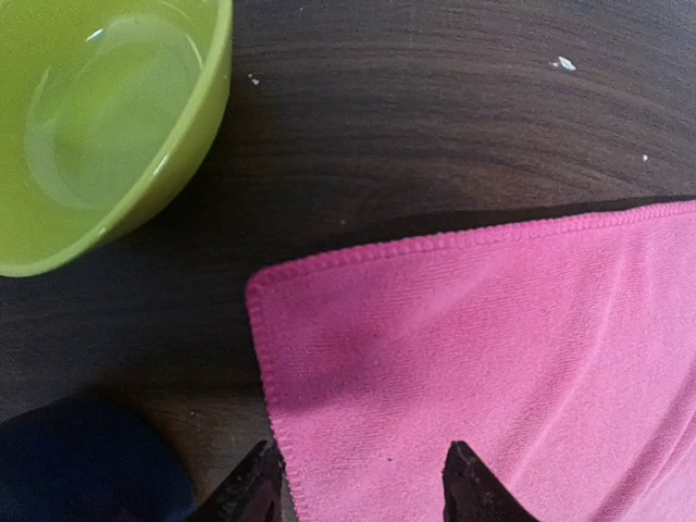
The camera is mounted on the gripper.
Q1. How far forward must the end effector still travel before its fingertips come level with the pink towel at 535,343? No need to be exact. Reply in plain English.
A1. Roughly 39 mm.

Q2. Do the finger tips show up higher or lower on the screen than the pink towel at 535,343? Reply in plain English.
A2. In the picture, the finger tips appear lower than the pink towel at 535,343.

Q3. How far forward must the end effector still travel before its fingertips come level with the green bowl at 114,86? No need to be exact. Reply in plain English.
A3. Roughly 60 mm.

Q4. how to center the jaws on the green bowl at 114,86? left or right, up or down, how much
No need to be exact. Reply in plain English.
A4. It needs 93 mm to the left and 107 mm up.

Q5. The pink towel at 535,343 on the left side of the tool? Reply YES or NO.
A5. NO.

